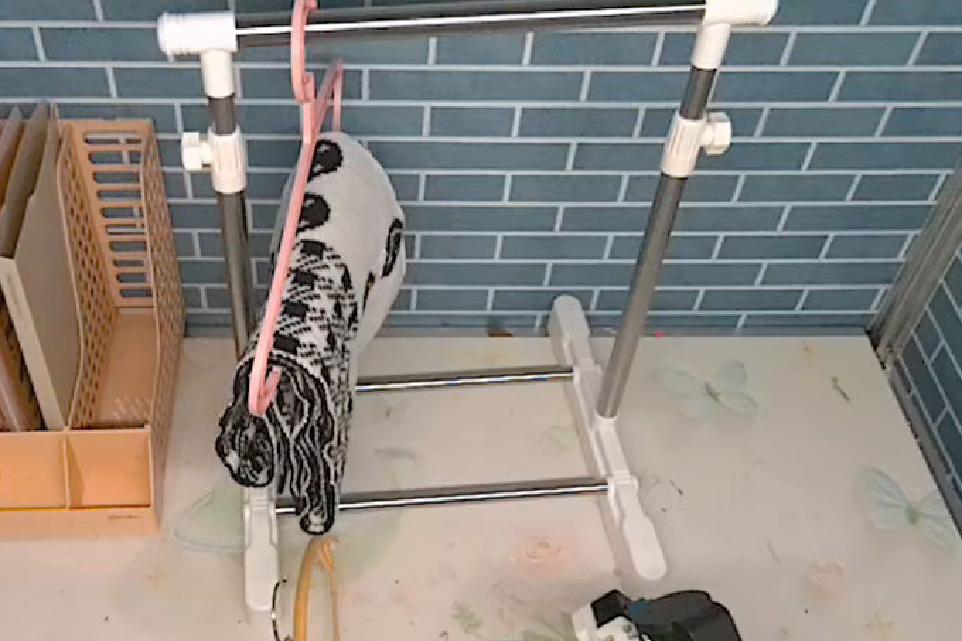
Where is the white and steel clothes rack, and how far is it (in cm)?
(219, 162), 79.8 cm
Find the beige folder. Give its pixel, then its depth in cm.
(38, 283), 89.2 cm
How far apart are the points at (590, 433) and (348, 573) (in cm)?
30.0
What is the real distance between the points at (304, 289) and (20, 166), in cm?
32.7
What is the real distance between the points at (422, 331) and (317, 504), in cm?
41.7
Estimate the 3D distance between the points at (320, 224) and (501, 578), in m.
0.397
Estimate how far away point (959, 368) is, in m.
1.149
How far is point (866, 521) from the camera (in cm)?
107.6
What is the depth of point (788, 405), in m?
1.187
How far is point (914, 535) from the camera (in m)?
1.066
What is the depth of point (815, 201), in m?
1.136
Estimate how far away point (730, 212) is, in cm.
114.3
